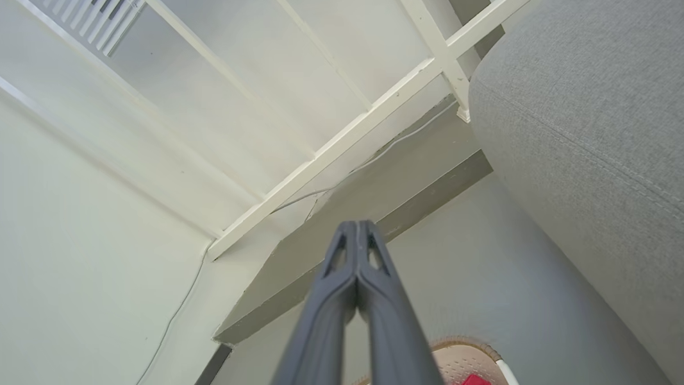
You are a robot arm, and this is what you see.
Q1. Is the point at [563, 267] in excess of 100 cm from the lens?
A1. No.

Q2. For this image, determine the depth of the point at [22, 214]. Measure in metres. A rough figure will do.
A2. 0.70 m.

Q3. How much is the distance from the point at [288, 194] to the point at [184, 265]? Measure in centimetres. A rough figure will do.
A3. 38 cm.

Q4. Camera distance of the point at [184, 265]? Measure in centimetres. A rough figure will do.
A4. 91 cm.

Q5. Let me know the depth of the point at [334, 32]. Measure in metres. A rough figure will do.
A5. 0.86 m.

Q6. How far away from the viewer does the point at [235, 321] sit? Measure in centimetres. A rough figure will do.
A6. 93 cm.

